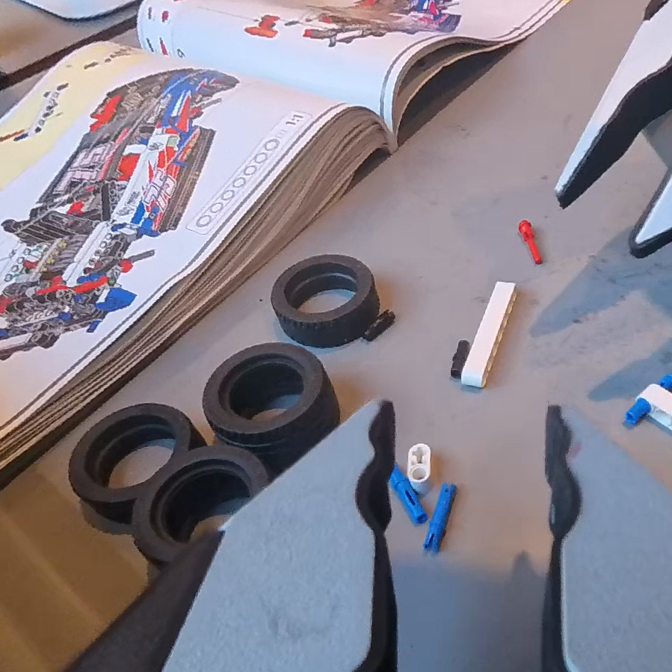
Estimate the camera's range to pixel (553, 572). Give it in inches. about 3.1 inches
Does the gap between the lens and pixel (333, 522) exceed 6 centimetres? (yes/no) yes
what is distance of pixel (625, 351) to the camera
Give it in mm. about 217 millimetres
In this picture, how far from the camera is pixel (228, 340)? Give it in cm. about 27.4 centimetres
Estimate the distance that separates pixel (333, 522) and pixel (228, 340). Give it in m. about 0.187 metres
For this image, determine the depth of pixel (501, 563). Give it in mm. about 169 millimetres
